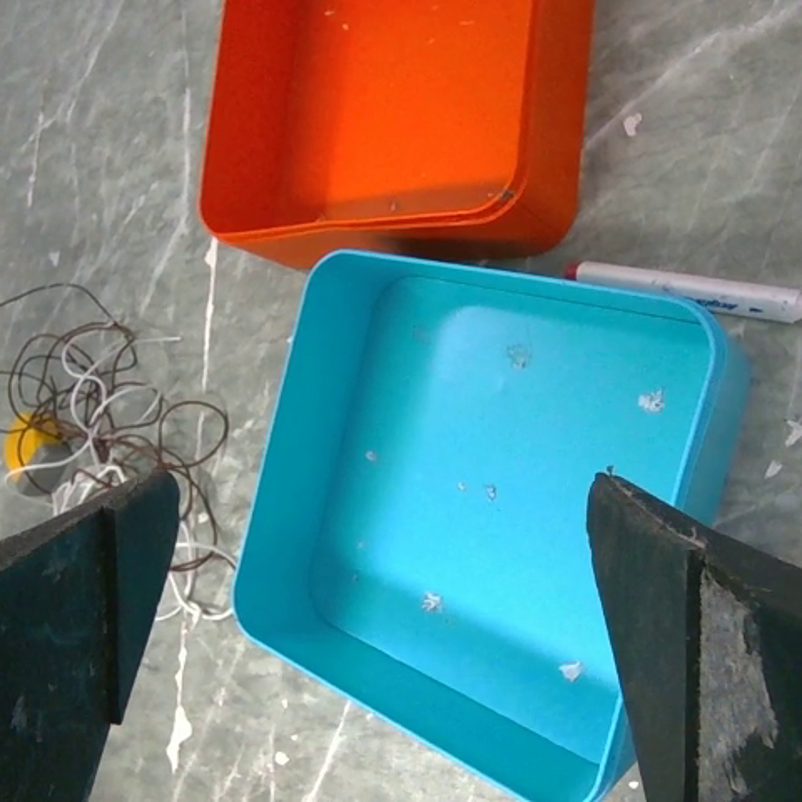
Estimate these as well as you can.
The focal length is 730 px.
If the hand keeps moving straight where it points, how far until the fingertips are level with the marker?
Approx. 119 millimeters.
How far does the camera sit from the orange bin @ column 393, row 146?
Approx. 381 millimeters.
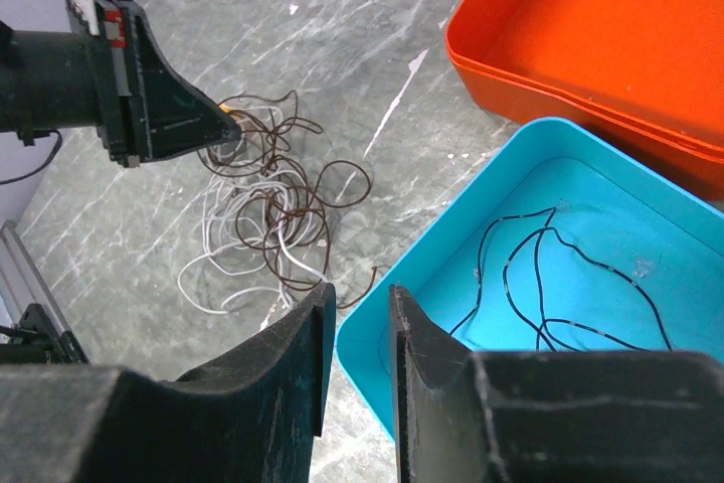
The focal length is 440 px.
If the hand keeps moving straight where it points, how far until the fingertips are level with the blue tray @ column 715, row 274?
Approx. 48 millimeters.
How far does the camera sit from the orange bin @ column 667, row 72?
Approx. 256 millimeters.
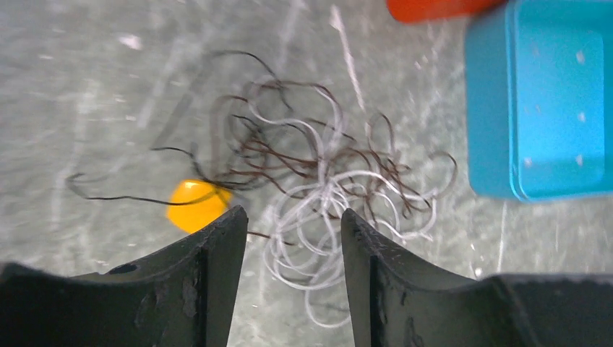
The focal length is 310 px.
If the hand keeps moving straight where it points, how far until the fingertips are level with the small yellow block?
Approx. 49 millimeters.
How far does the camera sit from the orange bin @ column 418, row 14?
Approx. 285 millimeters.
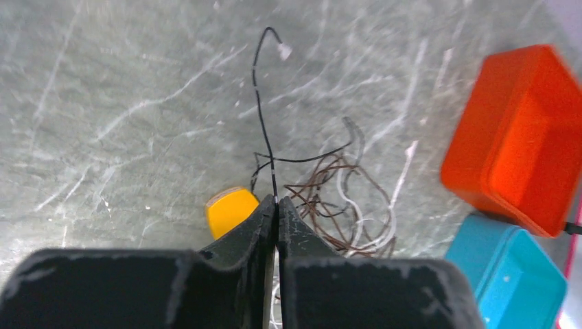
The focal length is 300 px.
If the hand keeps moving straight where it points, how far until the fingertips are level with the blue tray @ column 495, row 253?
Approx. 55 millimeters.
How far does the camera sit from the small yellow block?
Approx. 225 millimeters.
